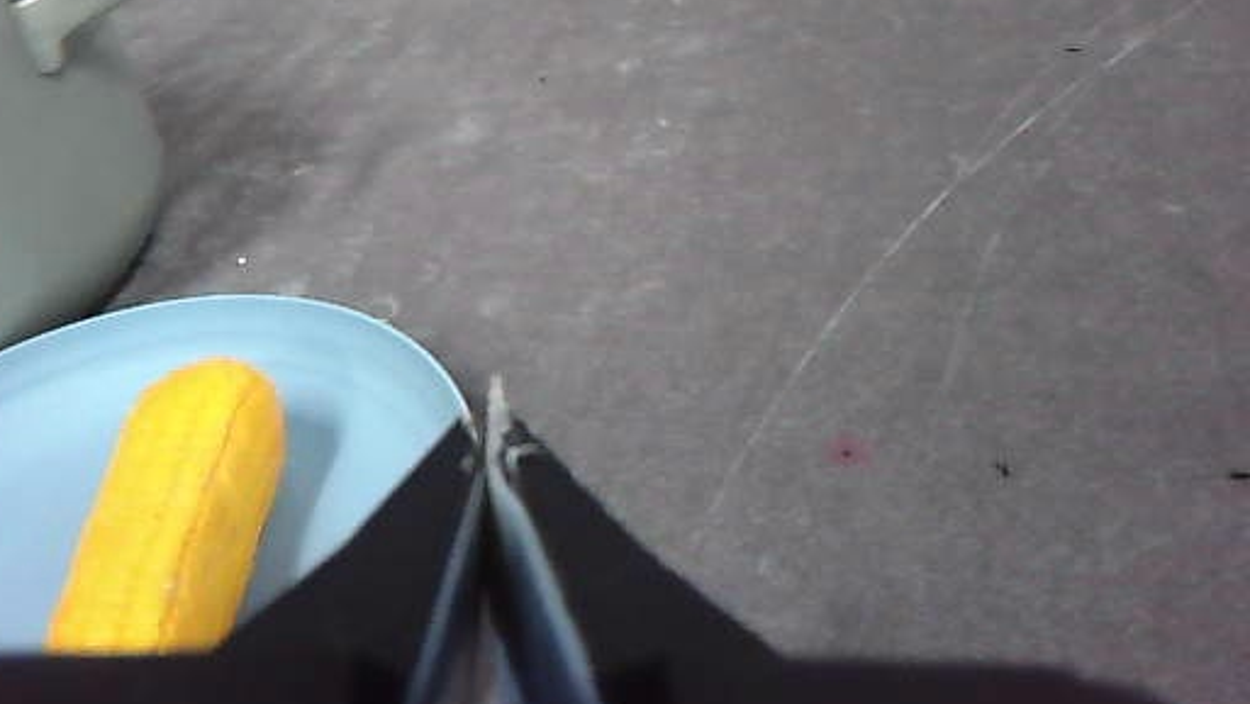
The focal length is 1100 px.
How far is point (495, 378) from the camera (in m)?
0.335
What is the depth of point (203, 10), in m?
0.699
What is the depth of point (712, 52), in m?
0.521
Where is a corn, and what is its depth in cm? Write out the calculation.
Location: (169, 537)
Edge pixels: (101, 490), (255, 546)
Apparent span = sqrt((255 - 101)^2 + (546 - 490)^2) = 164 px
Actual span ≈ 4.0 cm
Distance from the camera = focal length * actual span / apparent span = 1100 * 4.0 / 164 = 26.8 cm
